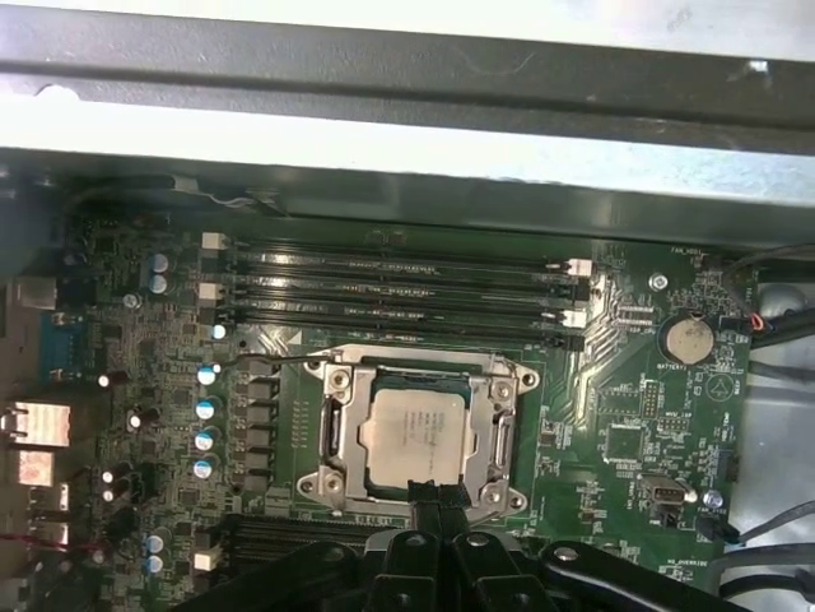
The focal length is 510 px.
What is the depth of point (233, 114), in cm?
6.9
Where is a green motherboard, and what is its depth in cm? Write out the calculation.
Pixel: (615, 341)
Edges: (110, 413), (745, 388)
Apparent size = √((745 - 110)² + (413 - 388)²) = 635 px
Actual size ≈ 28.9 cm
Depth = focal length · actual size / apparent size = 510 · 28.9 / 635 = 23.2 cm
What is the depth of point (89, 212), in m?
0.223
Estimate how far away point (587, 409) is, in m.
0.226
